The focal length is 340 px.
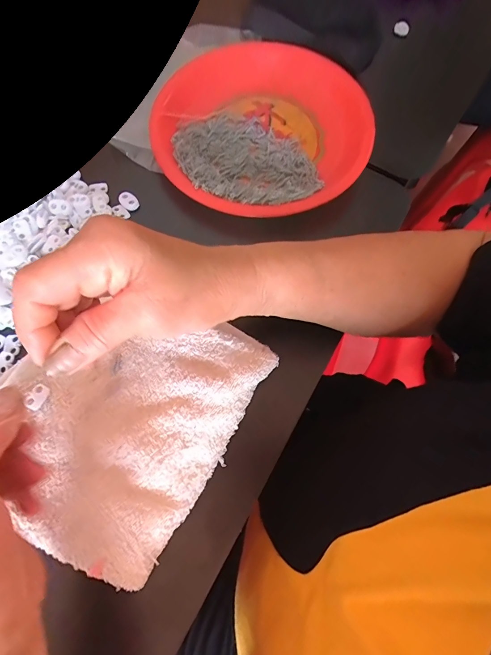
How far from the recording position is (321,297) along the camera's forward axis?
23.1 centimetres

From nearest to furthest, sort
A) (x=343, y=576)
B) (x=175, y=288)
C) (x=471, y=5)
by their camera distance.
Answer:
(x=175, y=288), (x=343, y=576), (x=471, y=5)

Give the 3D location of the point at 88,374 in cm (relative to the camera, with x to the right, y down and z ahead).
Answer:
(-12.2, 3.7, 26.3)

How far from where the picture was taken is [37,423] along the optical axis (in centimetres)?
24.9

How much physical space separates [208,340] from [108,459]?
111 mm

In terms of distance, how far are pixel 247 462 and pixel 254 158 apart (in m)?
0.299

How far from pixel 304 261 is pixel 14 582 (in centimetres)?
22.1

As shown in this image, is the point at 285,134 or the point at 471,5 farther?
the point at 471,5

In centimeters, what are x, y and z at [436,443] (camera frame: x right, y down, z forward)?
(14.9, 9.0, 26.4)

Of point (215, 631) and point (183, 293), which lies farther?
point (215, 631)

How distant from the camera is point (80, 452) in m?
0.241

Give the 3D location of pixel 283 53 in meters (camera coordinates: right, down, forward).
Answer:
(0.041, -0.295, 0.363)

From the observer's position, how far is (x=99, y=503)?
0.741 feet

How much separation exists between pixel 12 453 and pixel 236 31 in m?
0.496

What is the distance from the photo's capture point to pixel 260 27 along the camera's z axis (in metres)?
0.404

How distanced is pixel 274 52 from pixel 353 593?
18.79 inches

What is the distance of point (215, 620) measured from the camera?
1.256 feet

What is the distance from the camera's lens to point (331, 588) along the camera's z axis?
194 millimetres

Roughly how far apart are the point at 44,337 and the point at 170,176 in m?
0.223

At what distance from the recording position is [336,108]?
14.24 inches

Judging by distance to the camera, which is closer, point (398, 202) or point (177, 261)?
point (177, 261)

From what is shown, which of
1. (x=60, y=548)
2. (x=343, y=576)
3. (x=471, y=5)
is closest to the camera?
(x=343, y=576)

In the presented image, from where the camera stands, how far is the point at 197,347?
0.891 feet
